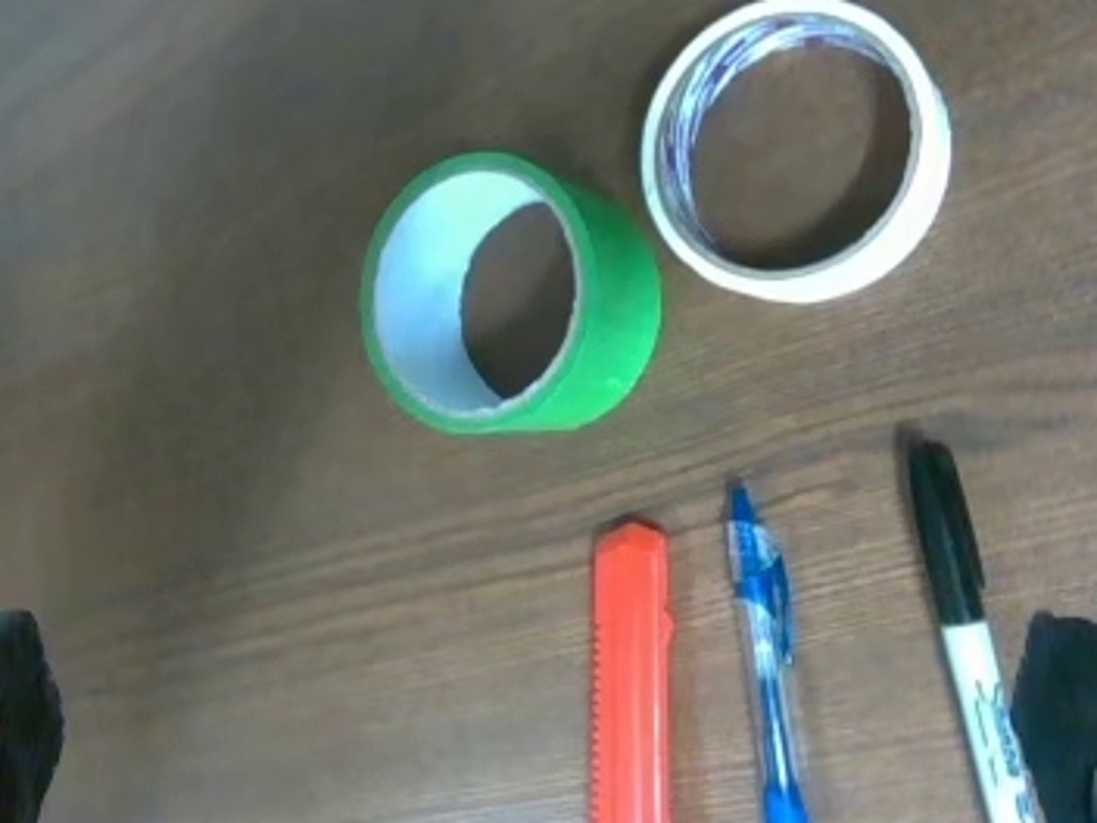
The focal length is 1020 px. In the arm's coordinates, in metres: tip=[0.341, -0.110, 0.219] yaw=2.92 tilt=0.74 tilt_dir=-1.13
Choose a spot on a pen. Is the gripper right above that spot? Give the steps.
Pen: pixel (945, 534)
Going straight down, the gripper lands at: (929, 505)
Offset right in the image ≈ 0.005 m
Offset up in the image ≈ -0.008 m
Image right, in the arm's axes = (cos(yaw), sin(yaw)) = (cos(2.92), sin(2.92)) = (-0.976, 0.220)
Image up, in the arm's axes = (-sin(yaw), cos(yaw)) = (-0.220, -0.976)
Move = offset right · image right + offset up · image up = 0.005 · (-0.976, 0.220) + (-0.008) · (-0.220, -0.976) = (-0.003, 0.009) m
Target = tip + move = (0.341, -0.110) + (-0.003, 0.009) = (0.338, -0.101) m
Length of the move = √((-0.003)² + 0.009²) = 0.009 m
Lined up (within 0.02 m)? 0.009 < 0.02, so yes
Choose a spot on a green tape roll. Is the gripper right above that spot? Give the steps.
Green tape roll: pixel (481, 185)
Going straight down, the gripper lands at: (929, 505)
Offset right in the image ≈ -0.133 m
Offset up in the image ≈ 0.101 m
Image right, in the arm's axes = (cos(yaw), sin(yaw)) = (cos(2.92), sin(2.92)) = (-0.976, 0.220)
Image up, in the arm's axes = (-sin(yaw), cos(yaw)) = (-0.220, -0.976)
Move = offset right · image right + offset up · image up = -0.133 · (-0.976, 0.220) + 0.101 · (-0.220, -0.976) = (0.108, -0.128) m
Target = tip + move = (0.341, -0.110) + (0.108, -0.128) = (0.449, -0.238) m
Length of the move = √(0.108² + (-0.128)²) = 0.167 m
Lined up (within 0.02 m)? 0.167 ≥ 0.02, so no
